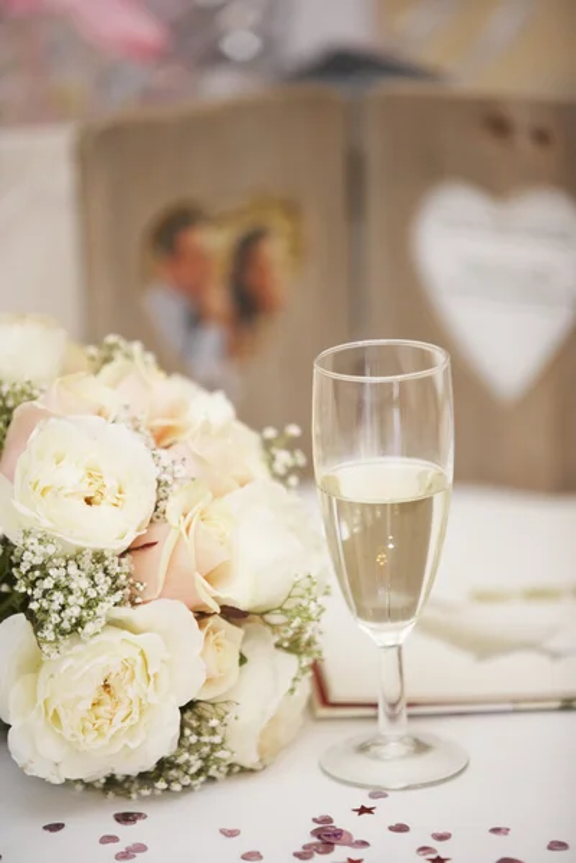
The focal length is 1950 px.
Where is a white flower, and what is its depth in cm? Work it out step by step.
Position in the image: (262, 701)
Opposite edges: (257, 768), (268, 629)
Apparent size = sqrt((268 - 257)^2 + (768 - 629)^2) = 139 px
Real size ≈ 5.2 cm
Depth = focal length * real size / apparent size = 1950 * 5.2 / 139 = 72.9 cm
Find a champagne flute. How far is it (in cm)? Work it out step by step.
Position in the image: (386, 527)
Opposite edges: (382, 341), (395, 786)
Apparent size = sqrt((395 - 382)^2 + (786 - 341)^2) = 445 px
Real size ≈ 16.5 cm
Depth = focal length * real size / apparent size = 1950 * 16.5 / 445 = 72.3 cm
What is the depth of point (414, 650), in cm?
81.1
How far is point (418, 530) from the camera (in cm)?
71.8
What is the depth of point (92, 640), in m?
0.703
